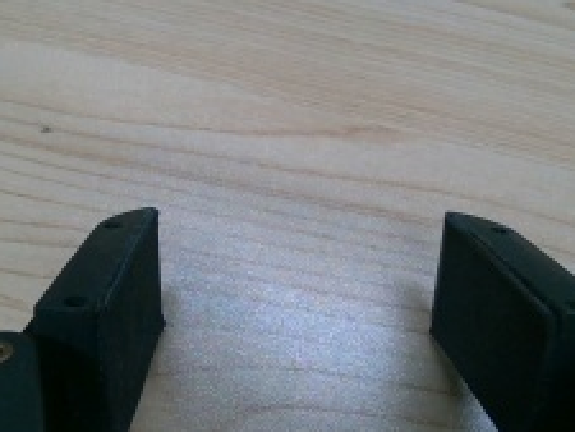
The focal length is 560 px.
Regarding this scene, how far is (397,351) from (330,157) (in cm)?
4.7

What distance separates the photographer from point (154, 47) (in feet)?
0.474

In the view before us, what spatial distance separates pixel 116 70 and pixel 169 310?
6.8cm

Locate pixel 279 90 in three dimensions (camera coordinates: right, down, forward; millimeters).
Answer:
(-2, -31, 139)

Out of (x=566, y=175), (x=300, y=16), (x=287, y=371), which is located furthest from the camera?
(x=300, y=16)

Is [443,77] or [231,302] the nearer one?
[231,302]

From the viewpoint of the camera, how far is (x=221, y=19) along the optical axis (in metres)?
0.151

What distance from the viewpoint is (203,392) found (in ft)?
0.328

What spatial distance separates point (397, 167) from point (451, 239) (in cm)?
4.3

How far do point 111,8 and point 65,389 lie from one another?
119mm

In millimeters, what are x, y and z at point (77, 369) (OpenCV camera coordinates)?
(-25, 18, 64)

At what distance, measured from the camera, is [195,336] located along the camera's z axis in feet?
0.345

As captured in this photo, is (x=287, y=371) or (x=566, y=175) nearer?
(x=287, y=371)

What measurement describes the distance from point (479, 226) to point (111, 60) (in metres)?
0.102

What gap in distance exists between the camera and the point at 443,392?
0.103 metres

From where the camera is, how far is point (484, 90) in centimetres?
14.3

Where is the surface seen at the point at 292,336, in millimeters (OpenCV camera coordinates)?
(1, 23, 106)

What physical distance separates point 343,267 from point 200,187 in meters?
0.036

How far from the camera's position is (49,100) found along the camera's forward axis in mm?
133

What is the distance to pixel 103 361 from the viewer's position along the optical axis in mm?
64

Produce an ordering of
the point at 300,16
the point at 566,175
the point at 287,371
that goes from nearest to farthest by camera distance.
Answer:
the point at 287,371 < the point at 566,175 < the point at 300,16

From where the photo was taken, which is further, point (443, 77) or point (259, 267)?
point (443, 77)

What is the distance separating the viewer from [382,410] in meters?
0.100
